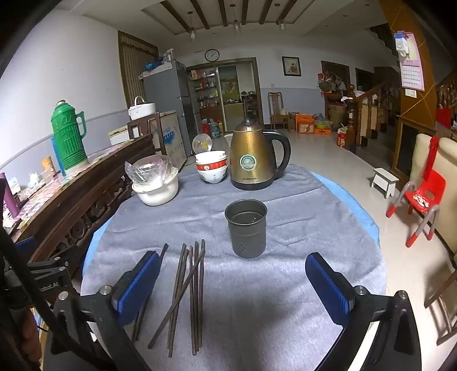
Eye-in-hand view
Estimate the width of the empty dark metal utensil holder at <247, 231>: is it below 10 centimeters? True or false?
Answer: True
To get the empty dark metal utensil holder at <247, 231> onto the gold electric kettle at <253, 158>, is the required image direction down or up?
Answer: up
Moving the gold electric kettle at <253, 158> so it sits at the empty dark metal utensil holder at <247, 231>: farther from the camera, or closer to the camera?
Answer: closer
